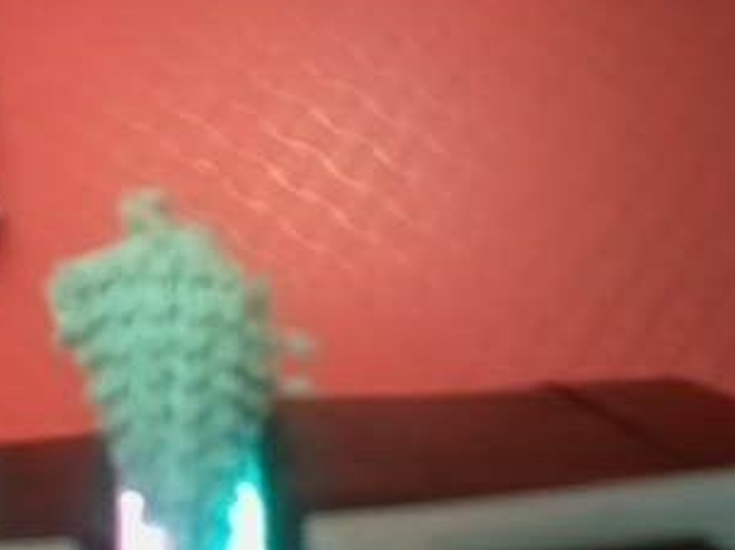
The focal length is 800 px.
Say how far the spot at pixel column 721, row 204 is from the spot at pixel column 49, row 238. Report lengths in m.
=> ~0.16 m
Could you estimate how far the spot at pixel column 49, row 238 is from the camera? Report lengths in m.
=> ~0.19 m
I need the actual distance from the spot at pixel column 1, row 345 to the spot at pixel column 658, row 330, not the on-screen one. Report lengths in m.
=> ~0.16 m
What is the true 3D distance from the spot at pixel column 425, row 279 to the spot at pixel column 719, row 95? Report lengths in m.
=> ~0.08 m
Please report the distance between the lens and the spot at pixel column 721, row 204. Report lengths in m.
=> ~0.20 m
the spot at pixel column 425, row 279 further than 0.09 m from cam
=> yes
